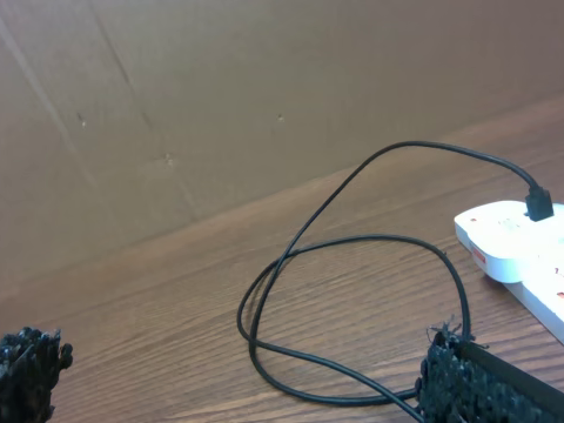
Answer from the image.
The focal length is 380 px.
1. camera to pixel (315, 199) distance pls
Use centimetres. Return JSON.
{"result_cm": 57.9}
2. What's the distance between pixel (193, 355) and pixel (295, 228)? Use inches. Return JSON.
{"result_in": 8.6}
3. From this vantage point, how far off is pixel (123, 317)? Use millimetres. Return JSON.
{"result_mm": 496}
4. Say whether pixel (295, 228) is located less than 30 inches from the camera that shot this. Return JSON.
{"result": true}
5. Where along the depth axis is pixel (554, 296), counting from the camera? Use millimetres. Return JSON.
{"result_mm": 271}
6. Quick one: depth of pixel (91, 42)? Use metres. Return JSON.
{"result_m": 0.527}
